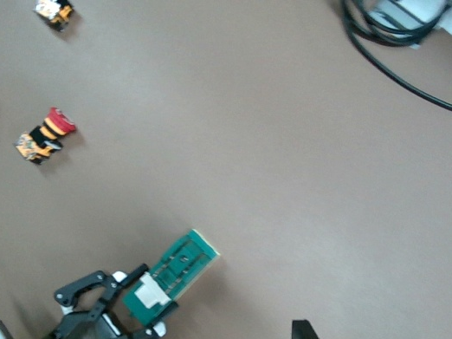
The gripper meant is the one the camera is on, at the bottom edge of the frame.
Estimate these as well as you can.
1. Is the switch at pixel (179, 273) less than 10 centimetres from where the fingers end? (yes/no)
No
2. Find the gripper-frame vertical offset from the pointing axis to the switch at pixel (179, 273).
Down: 3.5 centimetres
